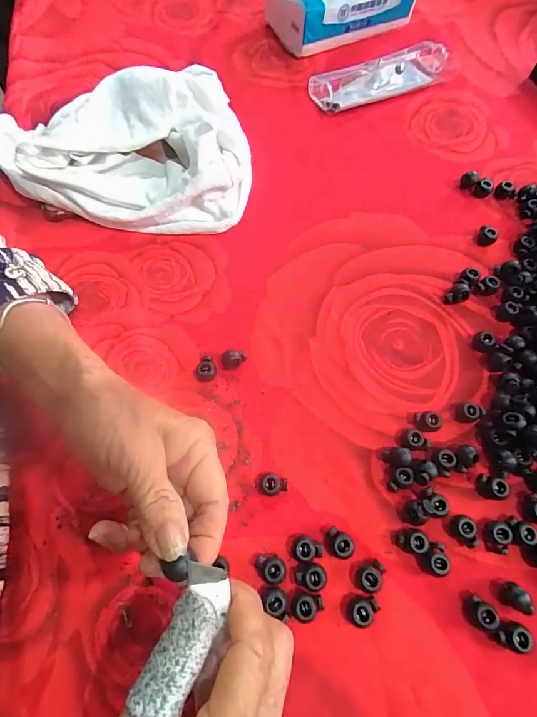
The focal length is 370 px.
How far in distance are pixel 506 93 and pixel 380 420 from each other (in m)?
0.410

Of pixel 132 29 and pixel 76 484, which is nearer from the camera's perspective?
pixel 76 484

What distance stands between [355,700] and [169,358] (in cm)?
24.7

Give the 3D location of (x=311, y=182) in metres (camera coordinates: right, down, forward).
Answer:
(0.042, -0.171, 0.363)

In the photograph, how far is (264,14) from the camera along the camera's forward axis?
46.2cm

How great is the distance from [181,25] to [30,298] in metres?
0.418

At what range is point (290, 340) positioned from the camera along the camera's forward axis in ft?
0.996

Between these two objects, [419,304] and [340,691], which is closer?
[340,691]

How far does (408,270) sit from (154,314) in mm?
223

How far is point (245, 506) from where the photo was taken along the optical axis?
0.255 m

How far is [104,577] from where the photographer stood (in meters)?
0.227

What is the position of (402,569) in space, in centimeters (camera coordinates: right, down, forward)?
(8.5, 13.4, 23.7)

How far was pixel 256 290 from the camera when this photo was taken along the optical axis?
32.1 centimetres

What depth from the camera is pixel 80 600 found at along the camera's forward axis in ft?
0.730

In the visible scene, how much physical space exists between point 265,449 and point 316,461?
3.7 cm

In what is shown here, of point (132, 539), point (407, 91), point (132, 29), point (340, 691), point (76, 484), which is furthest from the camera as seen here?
point (132, 29)

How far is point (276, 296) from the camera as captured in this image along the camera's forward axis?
319 mm

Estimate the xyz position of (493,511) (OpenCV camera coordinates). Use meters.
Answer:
(0.152, 0.103, 0.251)

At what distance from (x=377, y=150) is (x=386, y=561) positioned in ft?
1.207

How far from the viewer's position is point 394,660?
220 mm

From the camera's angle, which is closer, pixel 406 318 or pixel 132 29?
pixel 406 318

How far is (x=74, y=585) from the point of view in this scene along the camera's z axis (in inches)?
8.85

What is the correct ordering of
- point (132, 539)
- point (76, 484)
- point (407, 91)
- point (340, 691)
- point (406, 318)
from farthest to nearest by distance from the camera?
point (407, 91) > point (406, 318) > point (76, 484) > point (340, 691) > point (132, 539)
